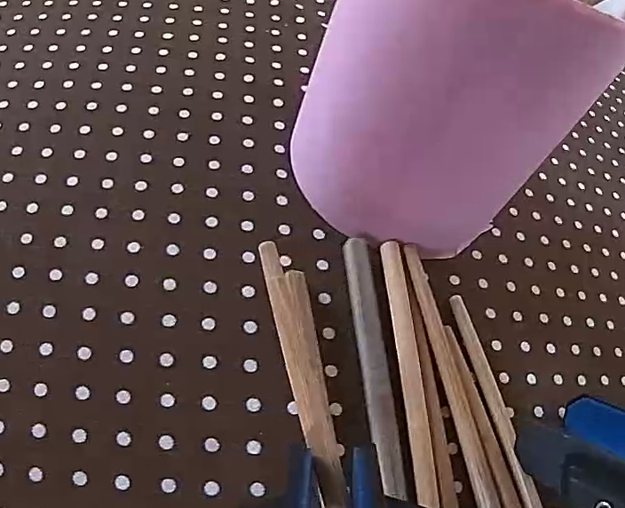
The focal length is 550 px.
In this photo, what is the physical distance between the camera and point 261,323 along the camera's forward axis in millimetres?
152

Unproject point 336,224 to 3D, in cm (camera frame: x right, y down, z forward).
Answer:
(0.7, -1.0, 17.7)

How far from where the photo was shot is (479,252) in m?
0.19

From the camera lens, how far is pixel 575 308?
18.6 centimetres

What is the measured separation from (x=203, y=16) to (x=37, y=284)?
131 millimetres

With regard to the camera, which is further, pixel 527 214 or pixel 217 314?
pixel 527 214

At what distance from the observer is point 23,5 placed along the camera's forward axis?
0.20 meters

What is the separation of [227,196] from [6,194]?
0.07 meters

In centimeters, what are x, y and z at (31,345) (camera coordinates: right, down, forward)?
(-7.4, 2.2, 13.1)

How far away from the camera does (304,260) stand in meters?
0.17

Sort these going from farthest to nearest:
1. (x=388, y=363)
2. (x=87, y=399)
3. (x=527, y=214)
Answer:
(x=527, y=214) > (x=388, y=363) > (x=87, y=399)

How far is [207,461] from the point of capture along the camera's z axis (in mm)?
130

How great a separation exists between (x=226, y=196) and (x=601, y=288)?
143 mm

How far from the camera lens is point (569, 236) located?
0.20 metres

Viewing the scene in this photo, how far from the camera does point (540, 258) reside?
0.636 feet

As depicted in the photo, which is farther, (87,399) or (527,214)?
(527,214)

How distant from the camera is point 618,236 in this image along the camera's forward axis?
0.21 metres

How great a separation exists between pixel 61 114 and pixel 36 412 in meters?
0.10

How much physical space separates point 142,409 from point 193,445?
0.02m

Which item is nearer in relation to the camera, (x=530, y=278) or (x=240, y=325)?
(x=240, y=325)

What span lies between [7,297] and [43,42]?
0.11 metres

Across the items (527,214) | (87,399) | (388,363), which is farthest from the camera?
(527,214)

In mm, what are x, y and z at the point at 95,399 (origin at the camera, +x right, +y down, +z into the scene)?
(-55, 35, 129)
